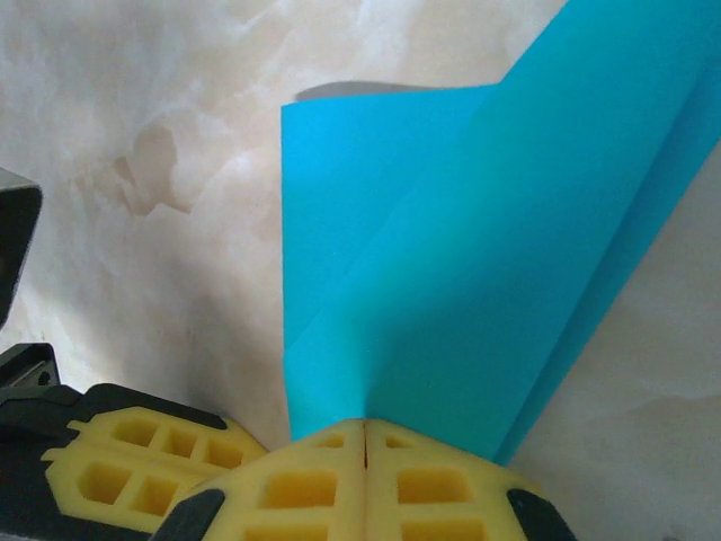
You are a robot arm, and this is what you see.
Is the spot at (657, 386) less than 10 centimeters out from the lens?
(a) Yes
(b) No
a

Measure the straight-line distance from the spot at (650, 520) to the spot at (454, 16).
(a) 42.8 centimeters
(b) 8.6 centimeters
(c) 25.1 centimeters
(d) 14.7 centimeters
b

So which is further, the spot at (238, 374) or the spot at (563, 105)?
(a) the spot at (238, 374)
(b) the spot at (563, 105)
a

